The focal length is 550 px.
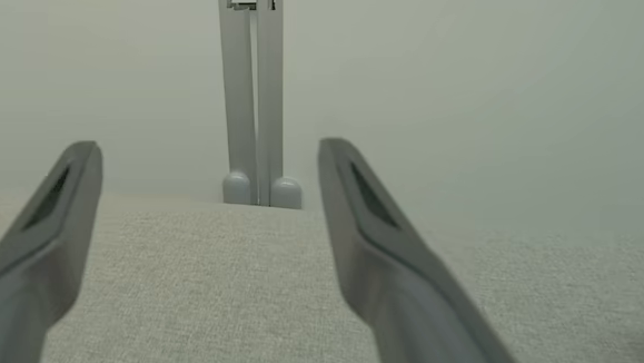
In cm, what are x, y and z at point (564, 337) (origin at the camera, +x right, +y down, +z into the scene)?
(12.4, 8.1, 33.7)

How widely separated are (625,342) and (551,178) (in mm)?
407

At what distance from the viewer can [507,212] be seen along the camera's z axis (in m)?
0.74

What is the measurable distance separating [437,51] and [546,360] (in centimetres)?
41.4

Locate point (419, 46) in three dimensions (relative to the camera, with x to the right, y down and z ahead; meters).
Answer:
(0.110, -0.155, 0.656)

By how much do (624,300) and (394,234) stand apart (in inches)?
13.03

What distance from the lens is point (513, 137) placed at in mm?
702

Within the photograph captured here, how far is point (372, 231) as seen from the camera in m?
0.09

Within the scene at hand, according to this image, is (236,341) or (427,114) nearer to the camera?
(236,341)

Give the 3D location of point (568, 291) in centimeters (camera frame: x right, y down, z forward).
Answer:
(14.3, 6.3, 37.8)

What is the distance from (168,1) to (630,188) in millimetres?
581

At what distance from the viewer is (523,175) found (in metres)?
0.72

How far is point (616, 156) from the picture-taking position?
70.2 cm

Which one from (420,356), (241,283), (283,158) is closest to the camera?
(420,356)

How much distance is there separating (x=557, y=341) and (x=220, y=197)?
0.52m

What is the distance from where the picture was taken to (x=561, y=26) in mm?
636

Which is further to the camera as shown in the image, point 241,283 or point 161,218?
point 161,218

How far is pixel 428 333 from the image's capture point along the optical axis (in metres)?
0.08

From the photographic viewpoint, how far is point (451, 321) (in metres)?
0.08

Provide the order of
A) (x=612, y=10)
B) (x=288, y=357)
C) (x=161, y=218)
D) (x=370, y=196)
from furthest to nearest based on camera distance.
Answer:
(x=612, y=10)
(x=161, y=218)
(x=288, y=357)
(x=370, y=196)

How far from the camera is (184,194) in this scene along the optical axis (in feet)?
2.58

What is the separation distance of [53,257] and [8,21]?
2.447 feet

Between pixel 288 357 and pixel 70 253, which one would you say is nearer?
pixel 70 253
